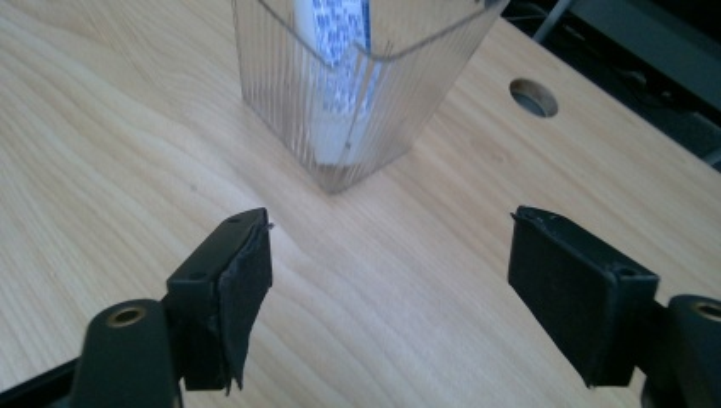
**Question:** If I drew a straight line from the cup at (357,94) to the spot at pixel (141,104), how long would it be? (in mm) A rough figure will do. Answer in a sentence.
**Answer:** They're about 155 millimeters apart.

**Question:** Tell me the distance from the viewpoint to the spot at pixel (490,97). (in mm) A rough figure will do. Tell me briefly.
**Answer:** Roughly 323 millimeters from the viewpoint.

**Question:** What distance is the cup at (357,94) from the camera at? (in mm) A rough figure will do. Tell me briefly.
**Answer:** Approximately 156 millimeters.

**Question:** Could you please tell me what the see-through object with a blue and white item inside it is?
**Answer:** It is a clear plastic container.

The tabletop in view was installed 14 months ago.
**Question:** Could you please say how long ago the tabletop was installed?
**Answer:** The tabletop was installed 14 months ago.

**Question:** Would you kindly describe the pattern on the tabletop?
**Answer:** Light wood grain

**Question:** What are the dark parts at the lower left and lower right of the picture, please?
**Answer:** Robot gripper fingers

